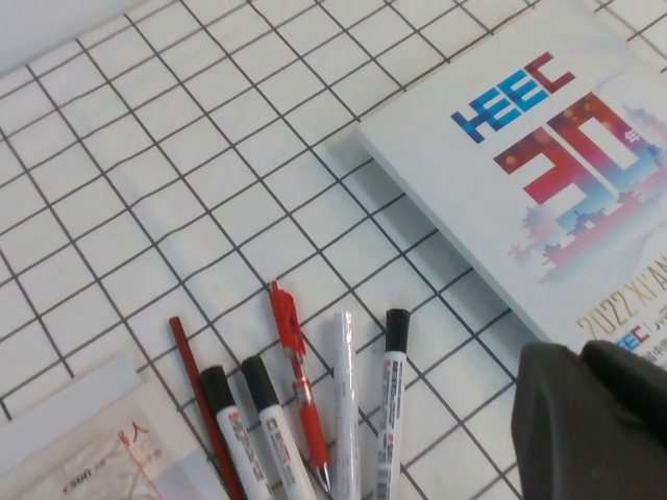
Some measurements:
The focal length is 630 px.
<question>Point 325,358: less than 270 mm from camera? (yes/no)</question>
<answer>No.</answer>
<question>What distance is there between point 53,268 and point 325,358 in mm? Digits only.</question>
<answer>214</answer>
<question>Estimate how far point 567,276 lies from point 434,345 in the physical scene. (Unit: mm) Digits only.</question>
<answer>99</answer>
